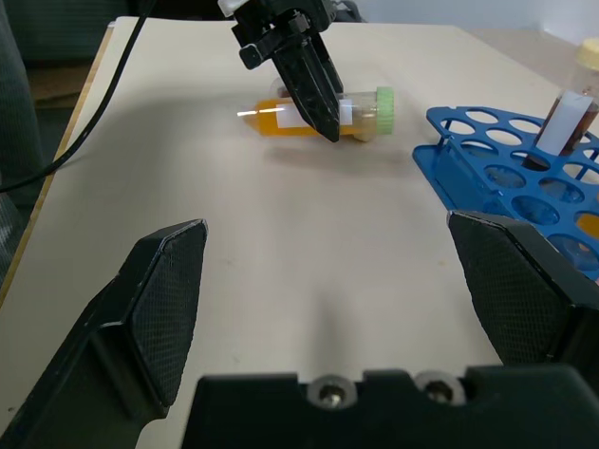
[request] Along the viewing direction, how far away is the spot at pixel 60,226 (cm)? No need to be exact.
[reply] around 23 cm
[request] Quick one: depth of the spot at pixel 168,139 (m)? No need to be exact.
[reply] around 0.31 m
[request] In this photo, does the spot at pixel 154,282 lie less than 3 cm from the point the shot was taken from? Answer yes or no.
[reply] no
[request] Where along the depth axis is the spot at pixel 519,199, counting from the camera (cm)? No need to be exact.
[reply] around 24 cm
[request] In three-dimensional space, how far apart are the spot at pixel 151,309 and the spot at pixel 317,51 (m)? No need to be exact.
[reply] around 0.27 m
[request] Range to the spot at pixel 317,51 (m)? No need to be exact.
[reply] around 0.29 m
